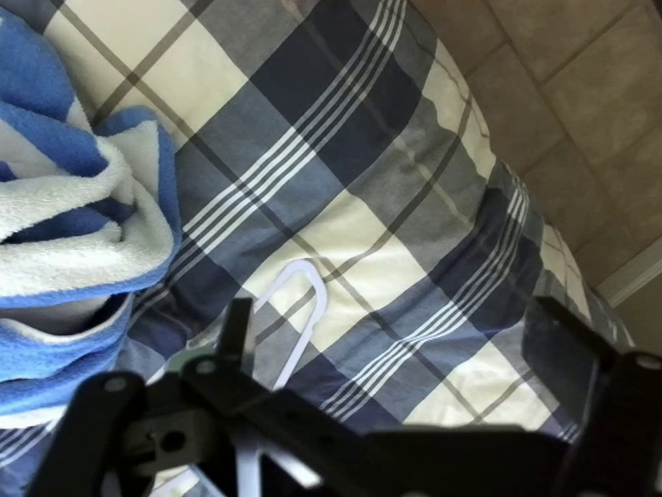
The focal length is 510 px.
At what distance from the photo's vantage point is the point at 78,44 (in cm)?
43.3

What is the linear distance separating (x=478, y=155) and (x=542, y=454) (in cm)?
56.9

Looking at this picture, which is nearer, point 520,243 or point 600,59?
point 520,243

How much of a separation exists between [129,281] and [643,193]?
1459 millimetres

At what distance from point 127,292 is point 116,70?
8.03 inches

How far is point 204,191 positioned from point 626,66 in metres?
1.208

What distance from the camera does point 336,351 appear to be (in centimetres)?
60.4

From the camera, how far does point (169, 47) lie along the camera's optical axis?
1.488 feet

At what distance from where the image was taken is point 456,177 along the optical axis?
1.946 ft

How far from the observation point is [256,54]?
0.480 metres

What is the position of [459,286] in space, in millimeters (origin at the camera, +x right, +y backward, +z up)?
(149, -603, -45)

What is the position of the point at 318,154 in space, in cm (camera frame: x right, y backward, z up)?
(-1.4, -52.0, 9.6)

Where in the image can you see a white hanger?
[321, 304]

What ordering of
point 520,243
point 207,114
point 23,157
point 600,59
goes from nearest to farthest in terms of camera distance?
point 23,157, point 207,114, point 520,243, point 600,59

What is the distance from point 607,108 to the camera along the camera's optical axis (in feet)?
4.320

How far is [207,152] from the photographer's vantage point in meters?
0.493

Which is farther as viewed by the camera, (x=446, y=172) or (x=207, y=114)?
(x=446, y=172)

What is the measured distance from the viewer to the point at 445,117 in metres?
0.596
